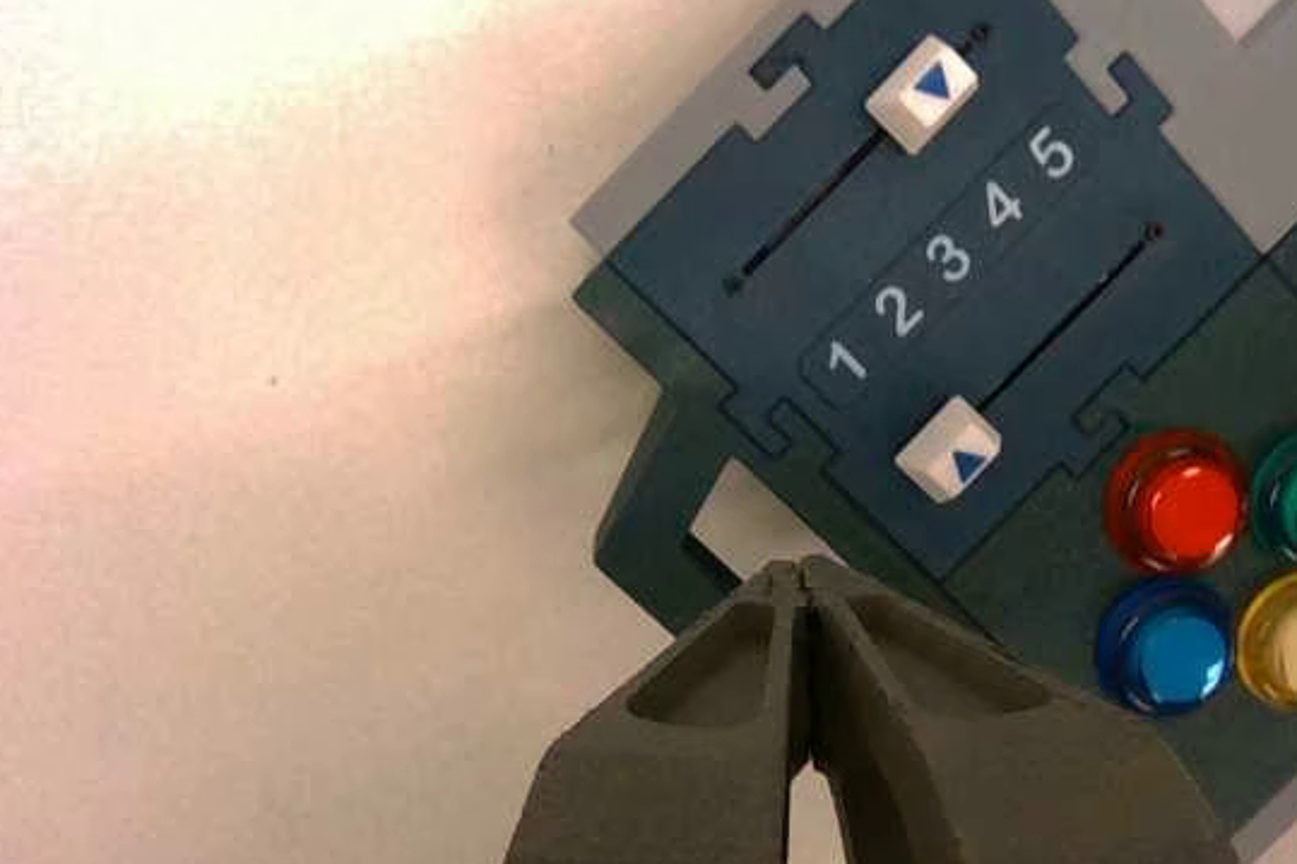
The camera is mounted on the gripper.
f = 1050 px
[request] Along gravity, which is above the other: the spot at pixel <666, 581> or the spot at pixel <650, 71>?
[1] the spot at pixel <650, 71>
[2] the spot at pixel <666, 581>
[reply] 2
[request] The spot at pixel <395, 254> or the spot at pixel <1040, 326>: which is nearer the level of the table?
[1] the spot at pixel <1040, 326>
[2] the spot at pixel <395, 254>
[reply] 2
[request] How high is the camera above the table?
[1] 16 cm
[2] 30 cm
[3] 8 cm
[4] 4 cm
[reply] 2
